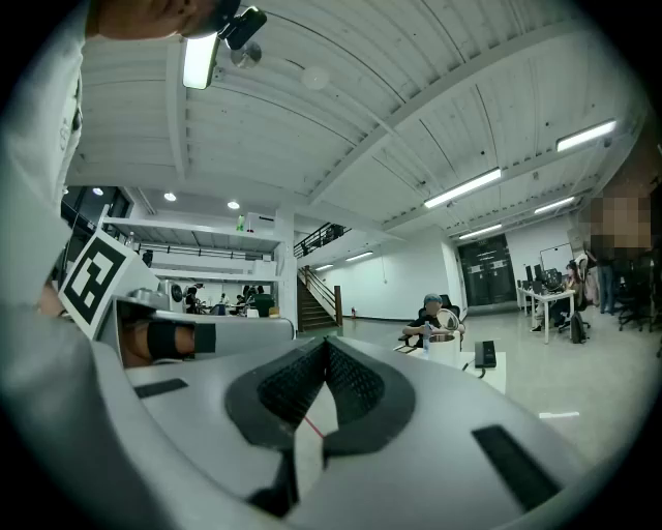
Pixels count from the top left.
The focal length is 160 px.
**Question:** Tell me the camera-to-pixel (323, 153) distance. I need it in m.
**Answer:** 1.71 m

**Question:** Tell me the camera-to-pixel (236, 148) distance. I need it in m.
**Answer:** 1.45 m

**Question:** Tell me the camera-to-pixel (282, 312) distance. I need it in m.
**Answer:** 1.85 m

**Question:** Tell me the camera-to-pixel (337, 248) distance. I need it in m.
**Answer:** 5.22 m

